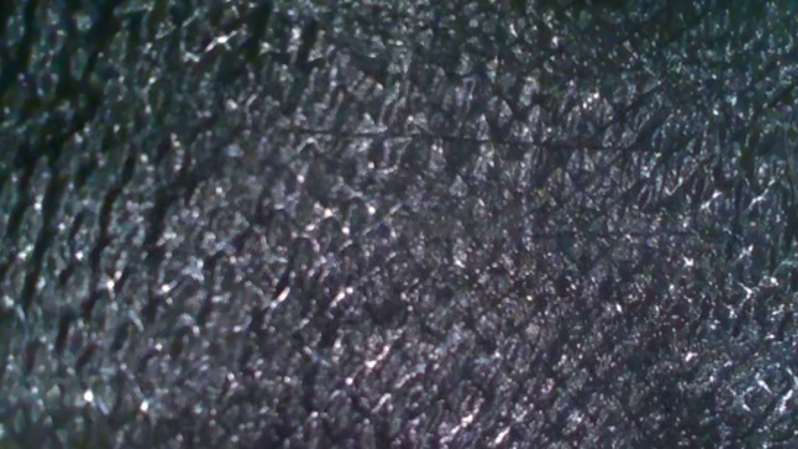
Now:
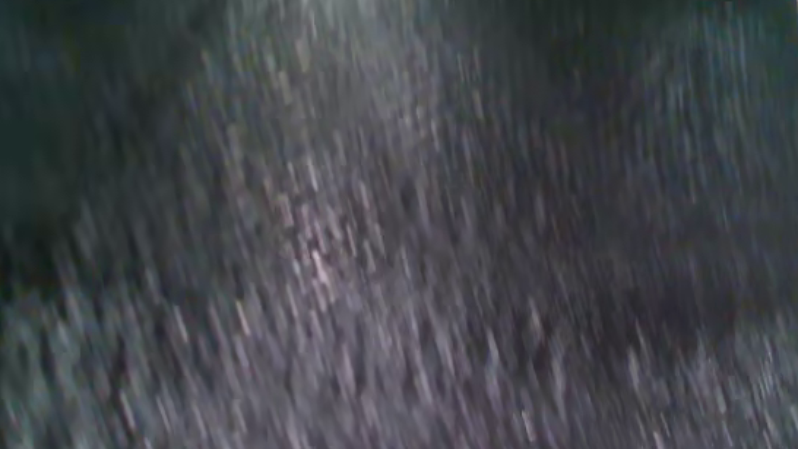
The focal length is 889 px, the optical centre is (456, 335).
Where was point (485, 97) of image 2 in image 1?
out of view
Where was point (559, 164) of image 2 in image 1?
out of view
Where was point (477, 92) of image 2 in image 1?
out of view
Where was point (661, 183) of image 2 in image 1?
out of view
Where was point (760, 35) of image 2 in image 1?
out of view
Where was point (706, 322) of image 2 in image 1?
out of view
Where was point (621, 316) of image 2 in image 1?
out of view
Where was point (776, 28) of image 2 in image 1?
out of view
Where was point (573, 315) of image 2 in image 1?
out of view
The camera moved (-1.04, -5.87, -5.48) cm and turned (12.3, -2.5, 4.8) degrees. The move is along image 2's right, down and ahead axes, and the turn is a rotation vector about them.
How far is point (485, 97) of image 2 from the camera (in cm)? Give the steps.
Match in image 1: out of view, so can't triangulate
Depth ≈ 37.1 cm
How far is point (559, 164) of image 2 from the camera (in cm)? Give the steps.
Match in image 1: out of view, so can't triangulate
Depth ≈ 36.4 cm
